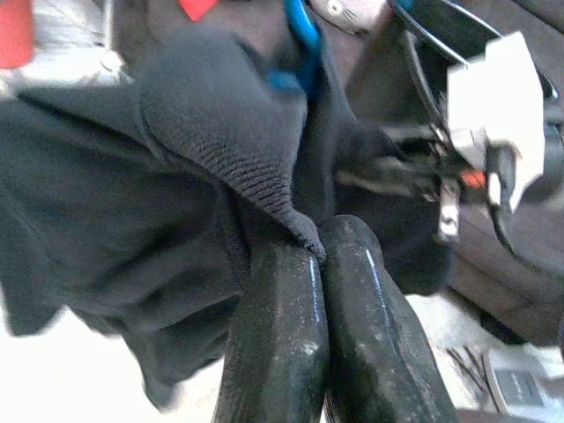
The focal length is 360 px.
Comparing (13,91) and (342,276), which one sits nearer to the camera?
(342,276)

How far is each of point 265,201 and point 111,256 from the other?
0.124 metres

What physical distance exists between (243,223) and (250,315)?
25 mm

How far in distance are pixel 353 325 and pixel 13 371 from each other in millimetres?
856

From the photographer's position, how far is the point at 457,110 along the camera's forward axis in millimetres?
176

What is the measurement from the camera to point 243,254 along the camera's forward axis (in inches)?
3.68

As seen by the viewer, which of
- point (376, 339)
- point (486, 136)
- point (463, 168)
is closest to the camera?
point (376, 339)

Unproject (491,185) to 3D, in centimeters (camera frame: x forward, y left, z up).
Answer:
(16.2, -9.5, 1.2)

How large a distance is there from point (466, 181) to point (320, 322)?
17.8 cm

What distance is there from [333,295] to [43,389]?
32.74 inches

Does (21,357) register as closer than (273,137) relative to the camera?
No

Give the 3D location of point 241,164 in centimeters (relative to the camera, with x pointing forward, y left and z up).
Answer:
(7.5, 0.9, 1.0)

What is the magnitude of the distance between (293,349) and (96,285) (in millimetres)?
162

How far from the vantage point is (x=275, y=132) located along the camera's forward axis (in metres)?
0.079

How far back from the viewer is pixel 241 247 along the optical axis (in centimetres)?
9.3

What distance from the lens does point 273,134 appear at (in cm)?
7.8

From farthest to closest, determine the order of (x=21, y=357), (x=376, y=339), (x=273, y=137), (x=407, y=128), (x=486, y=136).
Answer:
(x=21, y=357)
(x=407, y=128)
(x=486, y=136)
(x=273, y=137)
(x=376, y=339)

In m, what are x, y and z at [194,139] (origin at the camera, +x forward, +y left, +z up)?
(0.079, 0.020, 0.016)

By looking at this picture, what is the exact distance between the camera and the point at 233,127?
0.253 ft

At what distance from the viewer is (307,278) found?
6.4 cm

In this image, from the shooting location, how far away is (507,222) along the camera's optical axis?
0.521 ft

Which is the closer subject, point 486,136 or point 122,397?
point 486,136

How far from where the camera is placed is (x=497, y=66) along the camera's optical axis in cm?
17.0
